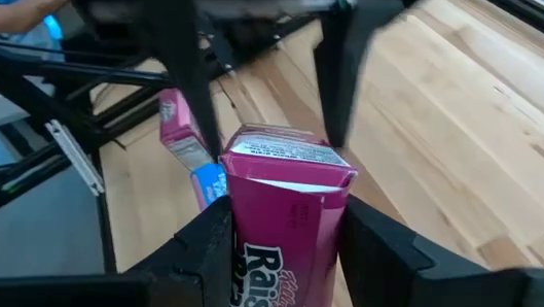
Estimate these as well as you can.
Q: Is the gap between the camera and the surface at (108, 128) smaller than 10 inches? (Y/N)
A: N
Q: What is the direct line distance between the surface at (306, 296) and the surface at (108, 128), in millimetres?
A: ~664 millimetres
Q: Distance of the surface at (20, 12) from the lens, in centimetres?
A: It's 82.2 centimetres away.
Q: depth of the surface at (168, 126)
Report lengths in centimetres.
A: 38.6 centimetres or so.
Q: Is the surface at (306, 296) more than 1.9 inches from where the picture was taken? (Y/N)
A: Y
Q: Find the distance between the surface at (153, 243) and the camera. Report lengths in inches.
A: About 18.3 inches.
